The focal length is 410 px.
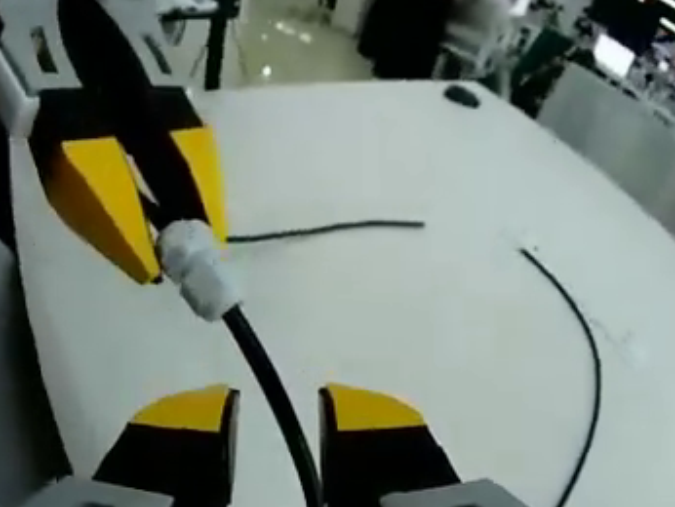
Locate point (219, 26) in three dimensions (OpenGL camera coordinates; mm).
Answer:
(-215, 432, -677)

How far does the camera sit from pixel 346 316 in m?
0.38

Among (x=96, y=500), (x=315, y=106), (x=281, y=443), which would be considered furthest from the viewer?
(x=315, y=106)

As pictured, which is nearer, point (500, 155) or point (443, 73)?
point (500, 155)

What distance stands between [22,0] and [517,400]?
0.47 meters

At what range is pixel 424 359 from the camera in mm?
373

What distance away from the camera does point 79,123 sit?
10.0 cm

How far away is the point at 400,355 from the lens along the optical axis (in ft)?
1.21

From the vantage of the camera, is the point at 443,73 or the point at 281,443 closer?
the point at 281,443

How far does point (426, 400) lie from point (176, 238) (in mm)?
293

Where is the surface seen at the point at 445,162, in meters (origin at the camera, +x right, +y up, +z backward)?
(0.187, 0.147, -0.673)

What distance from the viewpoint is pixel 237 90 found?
648mm

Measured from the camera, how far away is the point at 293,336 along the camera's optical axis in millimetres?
349

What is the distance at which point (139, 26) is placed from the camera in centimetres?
13.6

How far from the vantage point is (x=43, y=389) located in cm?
24.4

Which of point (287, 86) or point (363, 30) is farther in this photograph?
point (363, 30)

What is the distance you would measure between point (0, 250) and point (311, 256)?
1.004 ft

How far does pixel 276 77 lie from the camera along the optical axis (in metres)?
2.73

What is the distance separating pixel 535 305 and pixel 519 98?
2511mm

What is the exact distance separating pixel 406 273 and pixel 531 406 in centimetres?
20.1

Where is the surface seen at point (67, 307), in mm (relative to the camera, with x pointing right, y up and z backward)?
(-218, -53, -287)

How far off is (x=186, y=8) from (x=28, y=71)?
1.675ft

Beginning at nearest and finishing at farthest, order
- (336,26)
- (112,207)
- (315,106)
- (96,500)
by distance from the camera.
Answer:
(96,500), (112,207), (315,106), (336,26)
